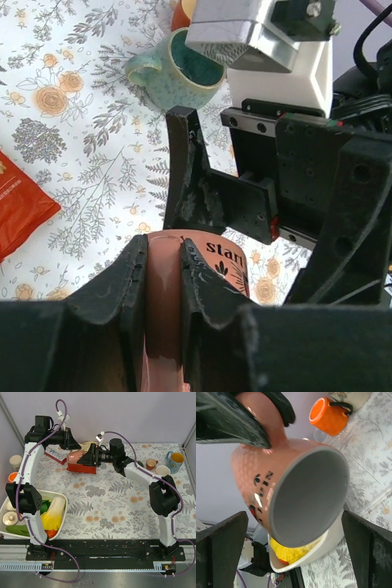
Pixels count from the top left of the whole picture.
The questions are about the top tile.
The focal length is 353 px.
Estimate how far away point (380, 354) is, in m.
0.031
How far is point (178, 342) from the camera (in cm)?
11.2
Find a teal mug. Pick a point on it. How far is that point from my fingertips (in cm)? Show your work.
Where the fingertips would meet: pixel (162, 244), depth ≈ 14.9 cm
Teal mug: pixel (179, 77), depth ≈ 44.8 cm
Ahead = object depth - fingertip depth = 44.8 - 14.9 = 29.9 cm
Right of the fingertips ≈ 1.7 cm
Down from the fingertips ≈ -17.4 cm
Distance = √(ahead² + right² + down²) = √(29.9² + 1.7² + (-17.4)²) = 34.6 cm
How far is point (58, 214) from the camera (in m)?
0.420
